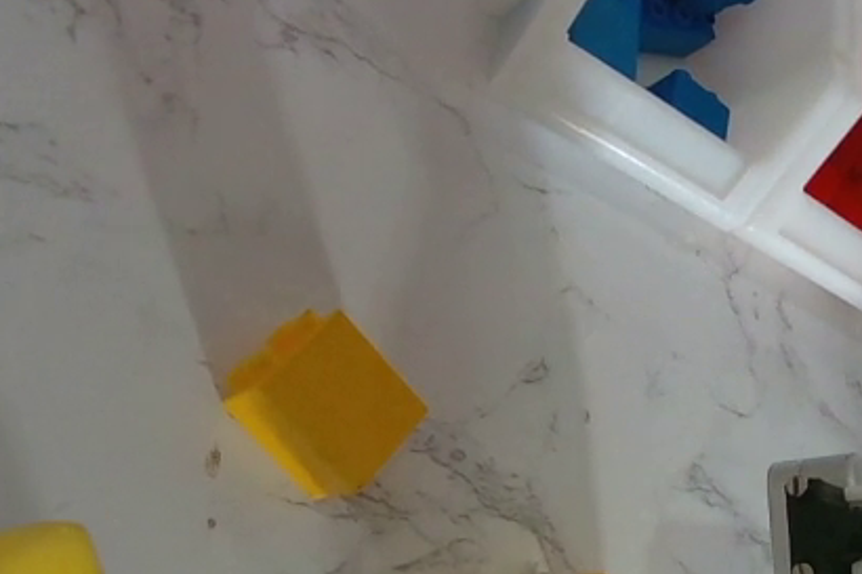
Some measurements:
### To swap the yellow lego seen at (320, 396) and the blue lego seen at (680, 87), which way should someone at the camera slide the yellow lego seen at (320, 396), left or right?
right

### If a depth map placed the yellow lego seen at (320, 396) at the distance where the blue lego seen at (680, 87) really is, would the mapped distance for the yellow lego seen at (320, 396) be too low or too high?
too high

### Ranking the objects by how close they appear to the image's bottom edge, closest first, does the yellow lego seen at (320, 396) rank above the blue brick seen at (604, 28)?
yes

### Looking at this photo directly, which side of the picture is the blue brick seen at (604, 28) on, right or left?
right

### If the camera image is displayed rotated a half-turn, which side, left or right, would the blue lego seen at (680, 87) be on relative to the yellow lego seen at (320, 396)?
left

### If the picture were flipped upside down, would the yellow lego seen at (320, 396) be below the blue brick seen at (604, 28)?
no

